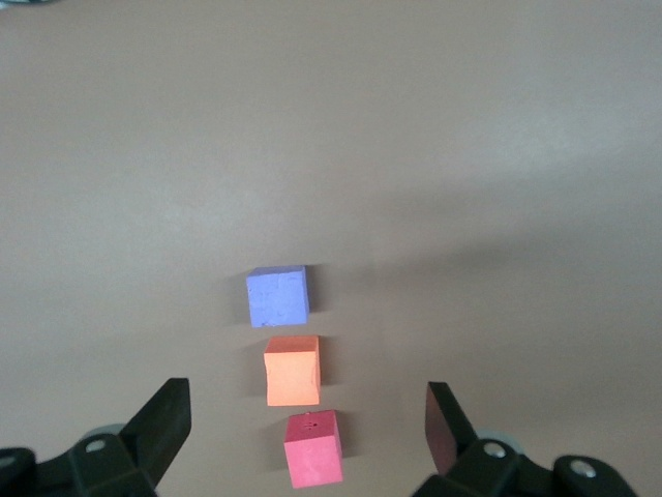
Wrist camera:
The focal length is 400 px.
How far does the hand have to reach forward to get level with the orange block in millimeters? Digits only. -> 277
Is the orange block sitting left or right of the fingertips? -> left
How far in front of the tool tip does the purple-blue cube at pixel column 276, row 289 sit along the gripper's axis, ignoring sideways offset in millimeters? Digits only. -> 278
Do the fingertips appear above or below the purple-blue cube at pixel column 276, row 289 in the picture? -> below
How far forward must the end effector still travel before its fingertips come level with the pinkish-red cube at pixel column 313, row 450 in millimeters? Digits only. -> 284
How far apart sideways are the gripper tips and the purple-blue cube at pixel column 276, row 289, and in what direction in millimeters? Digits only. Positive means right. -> -53
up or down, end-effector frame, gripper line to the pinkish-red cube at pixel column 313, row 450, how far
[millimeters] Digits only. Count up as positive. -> -194
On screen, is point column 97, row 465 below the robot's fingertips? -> yes
